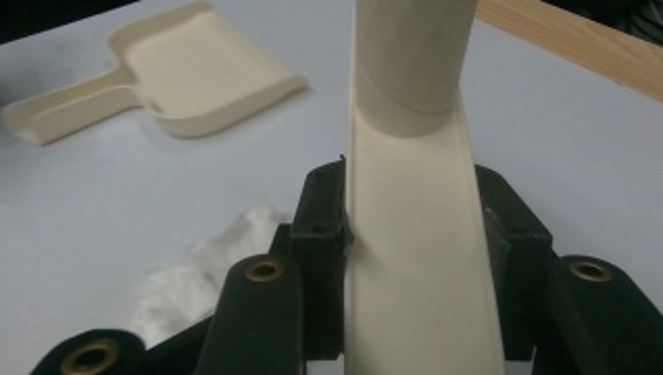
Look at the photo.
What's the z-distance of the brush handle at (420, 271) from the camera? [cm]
7.9
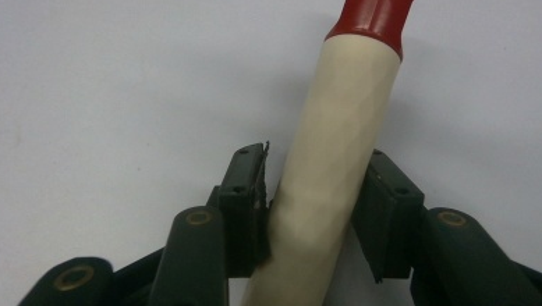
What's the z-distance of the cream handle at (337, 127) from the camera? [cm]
7.7
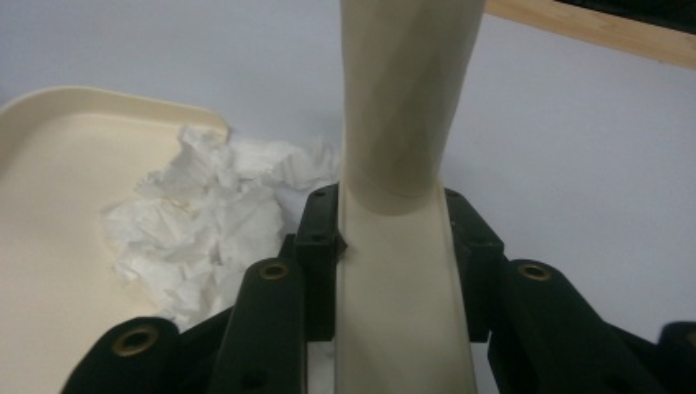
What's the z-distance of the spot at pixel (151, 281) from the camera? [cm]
16.2
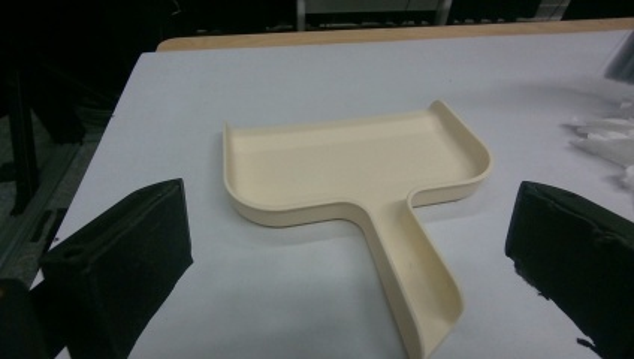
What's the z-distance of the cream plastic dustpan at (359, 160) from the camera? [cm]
23.2
